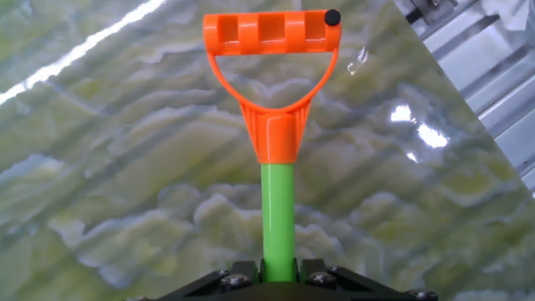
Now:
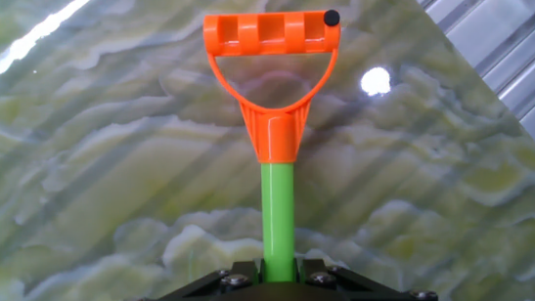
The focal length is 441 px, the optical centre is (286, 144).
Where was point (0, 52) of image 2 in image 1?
[84, 43]
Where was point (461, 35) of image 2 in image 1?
[451, 64]
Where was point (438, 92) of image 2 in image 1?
[427, 108]
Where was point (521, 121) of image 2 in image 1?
[496, 139]
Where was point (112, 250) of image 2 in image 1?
[156, 206]
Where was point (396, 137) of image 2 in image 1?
[389, 141]
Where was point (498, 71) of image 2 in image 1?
[480, 96]
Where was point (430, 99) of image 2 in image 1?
[420, 113]
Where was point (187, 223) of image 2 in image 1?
[215, 191]
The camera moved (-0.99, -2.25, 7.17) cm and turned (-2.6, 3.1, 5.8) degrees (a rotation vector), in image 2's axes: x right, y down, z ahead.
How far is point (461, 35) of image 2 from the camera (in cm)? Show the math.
Match in image 1: (451, 64)
Lens distortion: small
Without the rotation = (451, 64) rotated by (2.6, -3.1, -5.8) degrees = (416, 30)
Shift in x = 416 − 461 = -45 px
Pixels from centre = 416 − 286 = 130 px
Depth = (focal length × move right − pixels from centre × move ahead) ÷ shift = (441 × (-0.99) − 130 × 7.17) ÷ (-45) = (-436.59 − 932.1) ÷ (-45) = -1368.69 ÷ (-45) = 30.4 cm
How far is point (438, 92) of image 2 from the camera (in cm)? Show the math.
Match in image 1: (427, 108)
Lens distortion: small
Without the rotation = (427, 108) rotated by (2.6, -3.1, -5.8) degrees = (397, 76)
Shift in x = 397 − 438 = -41 px
Pixels from centre = 397 − 286 = 111 px
Depth = (focal length × move right − pixels from centre × move ahead) ÷ shift = (441 × (-0.99) − 111 × 7.17) ÷ (-41) = (-436.59 − 795.87) ÷ (-41) = -1232.46 ÷ (-41) = 30.1 cm
